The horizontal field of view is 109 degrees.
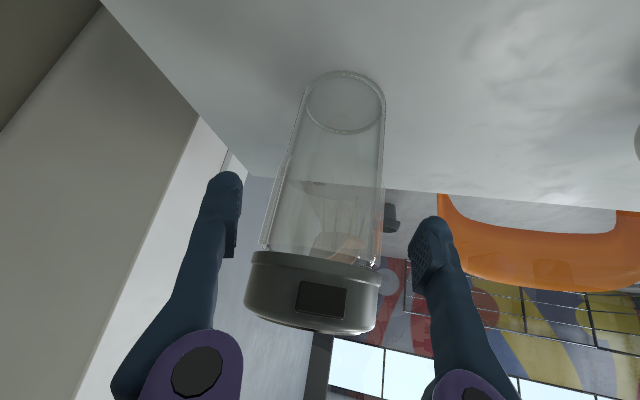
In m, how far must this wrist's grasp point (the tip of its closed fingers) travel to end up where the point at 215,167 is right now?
0.32

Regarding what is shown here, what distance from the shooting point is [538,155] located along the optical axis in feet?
0.67

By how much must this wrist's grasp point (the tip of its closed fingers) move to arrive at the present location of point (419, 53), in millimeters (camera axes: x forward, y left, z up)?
(4, -54, 97)

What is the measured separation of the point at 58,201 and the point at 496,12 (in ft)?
1.67

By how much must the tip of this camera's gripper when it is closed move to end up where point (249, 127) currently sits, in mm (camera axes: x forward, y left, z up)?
(103, 79, 84)

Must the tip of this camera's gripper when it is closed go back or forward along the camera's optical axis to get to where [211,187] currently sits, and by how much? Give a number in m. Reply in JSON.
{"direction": "back", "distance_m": 0.025}

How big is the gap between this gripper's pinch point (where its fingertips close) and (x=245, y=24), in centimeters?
12.7

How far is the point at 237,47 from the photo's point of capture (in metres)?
0.16

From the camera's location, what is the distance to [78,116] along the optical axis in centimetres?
38.6

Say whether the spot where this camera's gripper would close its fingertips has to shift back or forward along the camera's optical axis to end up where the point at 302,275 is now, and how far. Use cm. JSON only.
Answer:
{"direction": "back", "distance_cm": 3.1}

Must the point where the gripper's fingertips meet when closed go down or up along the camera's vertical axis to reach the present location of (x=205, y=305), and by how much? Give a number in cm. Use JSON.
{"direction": "down", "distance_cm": 2.0}

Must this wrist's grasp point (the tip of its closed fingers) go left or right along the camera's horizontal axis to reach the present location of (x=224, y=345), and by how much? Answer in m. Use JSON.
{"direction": "left", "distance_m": 0.028}

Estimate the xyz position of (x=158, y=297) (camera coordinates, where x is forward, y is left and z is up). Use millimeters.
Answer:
(307, 216, -130)

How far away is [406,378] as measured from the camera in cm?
431.8

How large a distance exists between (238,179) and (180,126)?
29.8 centimetres

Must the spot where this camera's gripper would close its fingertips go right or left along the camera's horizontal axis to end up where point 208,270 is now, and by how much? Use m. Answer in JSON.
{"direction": "left", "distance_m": 0.041}

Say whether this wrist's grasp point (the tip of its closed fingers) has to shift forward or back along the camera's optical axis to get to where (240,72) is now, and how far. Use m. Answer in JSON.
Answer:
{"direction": "forward", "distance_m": 0.040}

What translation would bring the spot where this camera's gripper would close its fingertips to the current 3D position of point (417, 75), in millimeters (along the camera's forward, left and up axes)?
(18, -59, 91)

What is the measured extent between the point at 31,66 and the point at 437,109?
2.284 ft

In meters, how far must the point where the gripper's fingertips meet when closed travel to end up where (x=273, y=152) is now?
0.17
